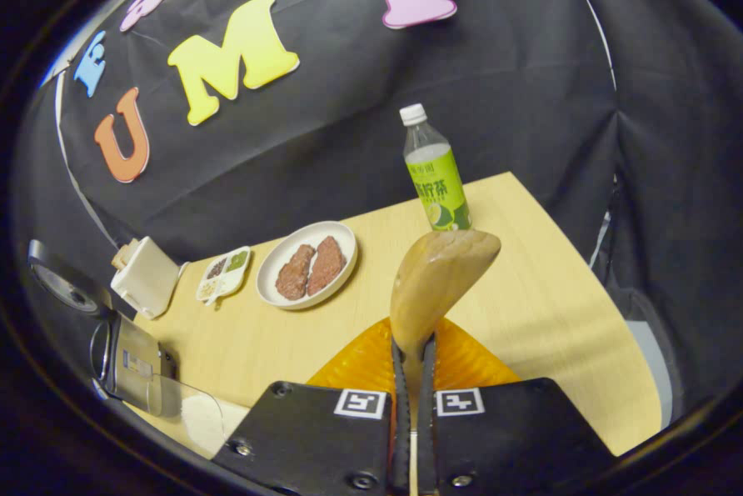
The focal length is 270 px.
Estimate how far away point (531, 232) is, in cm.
35.0
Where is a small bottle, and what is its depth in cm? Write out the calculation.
Pixel: (426, 153)
Edge pixels: (410, 176), (455, 162)
Size in pixels = sqrt((455 - 410)**2 + (176 - 162)**2) = 47 px
True size ~ 5.9 cm
Distance = focal length * true size / size in pixels = 270 * 5.9 / 47 = 33.9 cm
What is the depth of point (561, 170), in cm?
62.6
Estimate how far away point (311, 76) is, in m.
0.50
